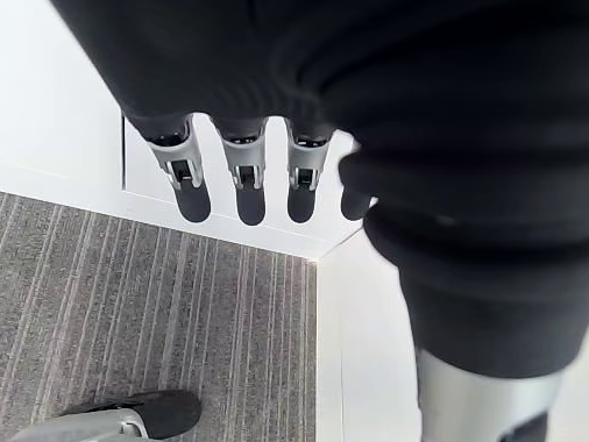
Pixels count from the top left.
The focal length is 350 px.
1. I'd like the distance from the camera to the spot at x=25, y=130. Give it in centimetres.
43.4 centimetres
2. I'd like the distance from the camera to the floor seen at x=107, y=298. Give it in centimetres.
57.1 centimetres
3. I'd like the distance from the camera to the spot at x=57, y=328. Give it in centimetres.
52.8 centimetres
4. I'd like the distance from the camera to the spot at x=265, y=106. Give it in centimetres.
8.4 centimetres
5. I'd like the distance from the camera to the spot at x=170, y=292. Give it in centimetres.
61.0 centimetres
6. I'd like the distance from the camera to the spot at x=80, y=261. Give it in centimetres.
58.1 centimetres
